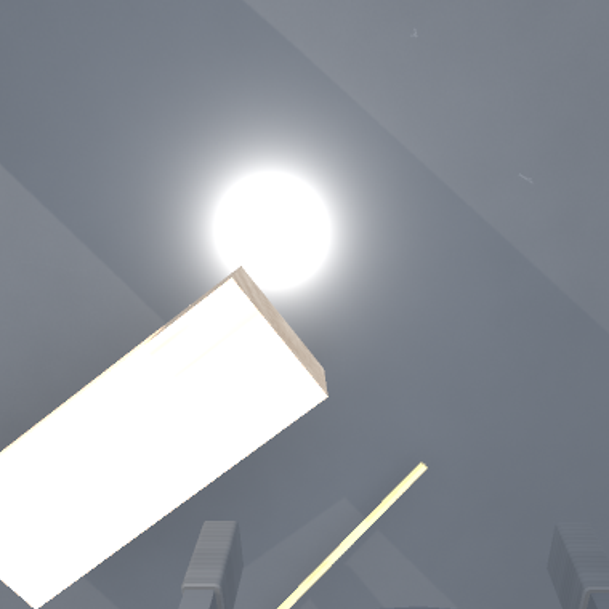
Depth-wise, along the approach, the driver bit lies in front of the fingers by 0.026 meters.
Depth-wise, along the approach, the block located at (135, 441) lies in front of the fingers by 0.006 meters.
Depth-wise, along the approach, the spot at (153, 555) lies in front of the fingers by 0.022 meters.
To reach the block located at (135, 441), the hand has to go left.
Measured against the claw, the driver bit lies left.
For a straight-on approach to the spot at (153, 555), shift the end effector 0.078 meters left and 0.026 meters down.
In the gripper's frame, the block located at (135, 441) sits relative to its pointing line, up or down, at 0.029 meters up.
